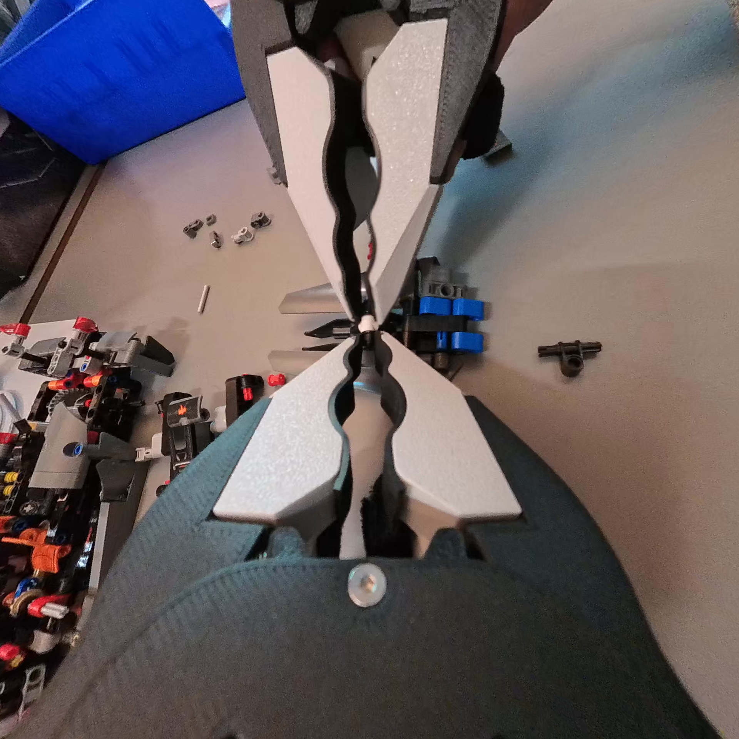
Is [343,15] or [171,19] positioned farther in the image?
[171,19]

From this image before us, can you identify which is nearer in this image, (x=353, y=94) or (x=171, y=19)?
(x=353, y=94)

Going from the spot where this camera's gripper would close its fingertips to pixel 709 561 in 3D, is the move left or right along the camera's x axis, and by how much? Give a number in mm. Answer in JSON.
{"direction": "right", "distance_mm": 115}

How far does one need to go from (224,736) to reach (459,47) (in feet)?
0.50

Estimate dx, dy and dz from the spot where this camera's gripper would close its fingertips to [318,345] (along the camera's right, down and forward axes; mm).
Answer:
(-31, 0, 39)

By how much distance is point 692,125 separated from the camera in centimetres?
15.6

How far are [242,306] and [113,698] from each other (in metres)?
0.21

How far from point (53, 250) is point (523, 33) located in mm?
513

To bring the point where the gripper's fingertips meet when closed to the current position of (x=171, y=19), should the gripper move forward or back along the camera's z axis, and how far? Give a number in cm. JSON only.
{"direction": "forward", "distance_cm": 11.5}

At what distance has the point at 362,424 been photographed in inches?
6.46

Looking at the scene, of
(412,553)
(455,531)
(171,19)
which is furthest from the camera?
(171,19)

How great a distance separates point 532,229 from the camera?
16.8 cm

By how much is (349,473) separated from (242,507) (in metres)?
0.02

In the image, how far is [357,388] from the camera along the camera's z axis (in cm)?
16.7

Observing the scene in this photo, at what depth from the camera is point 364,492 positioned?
5.98 inches

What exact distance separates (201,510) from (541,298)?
0.535 feet

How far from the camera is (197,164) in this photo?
12.52 inches

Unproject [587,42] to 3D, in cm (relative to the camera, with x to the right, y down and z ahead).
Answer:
(13.8, -20.8, 19.7)

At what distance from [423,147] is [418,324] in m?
0.07

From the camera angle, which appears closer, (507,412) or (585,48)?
(507,412)

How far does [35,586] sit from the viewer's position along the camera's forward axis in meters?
0.17

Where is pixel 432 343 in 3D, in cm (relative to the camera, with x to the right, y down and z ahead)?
(3.1, -1.3, 15.1)

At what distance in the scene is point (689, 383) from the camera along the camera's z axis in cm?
12.3

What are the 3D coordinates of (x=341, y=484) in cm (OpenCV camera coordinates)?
(-0.6, 2.6, 7.1)

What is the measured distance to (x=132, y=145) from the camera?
382 millimetres

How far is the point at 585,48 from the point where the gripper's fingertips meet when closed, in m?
0.24

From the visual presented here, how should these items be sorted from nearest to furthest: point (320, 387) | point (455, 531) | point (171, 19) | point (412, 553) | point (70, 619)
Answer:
point (455, 531), point (320, 387), point (412, 553), point (70, 619), point (171, 19)
